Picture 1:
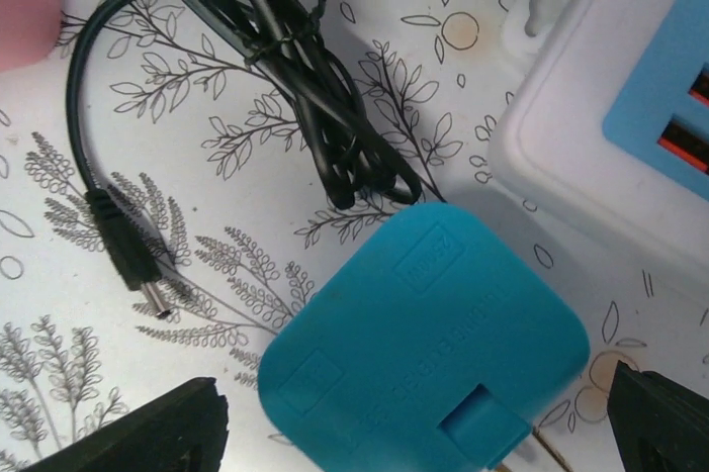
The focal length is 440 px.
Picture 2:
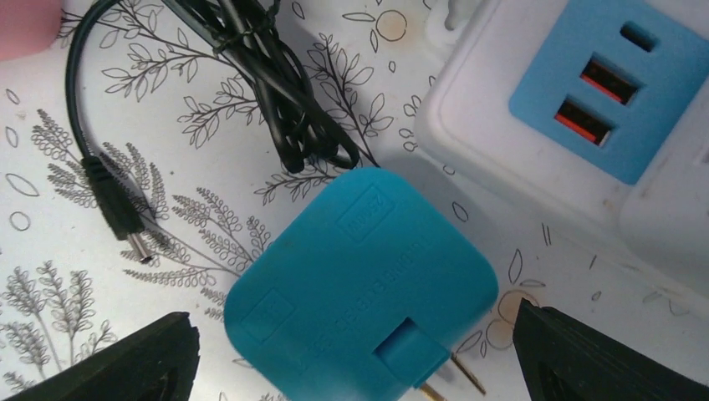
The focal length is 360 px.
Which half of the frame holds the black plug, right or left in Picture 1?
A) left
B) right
A
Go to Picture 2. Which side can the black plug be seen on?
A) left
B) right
A
